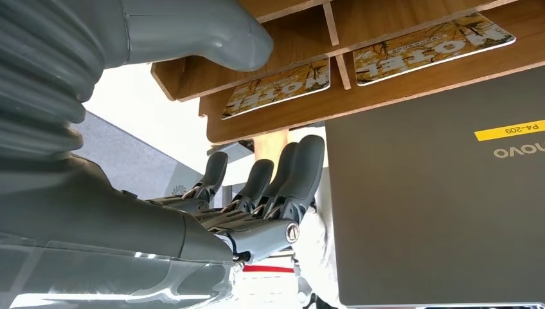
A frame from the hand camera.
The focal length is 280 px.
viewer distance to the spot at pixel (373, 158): 288 millimetres
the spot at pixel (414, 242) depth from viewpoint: 227 millimetres
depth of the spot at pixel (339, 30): 142 millimetres
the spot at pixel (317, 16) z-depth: 154 millimetres
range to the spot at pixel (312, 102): 166 millimetres
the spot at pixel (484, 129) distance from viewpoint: 262 millimetres
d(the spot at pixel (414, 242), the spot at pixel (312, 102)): 151 millimetres
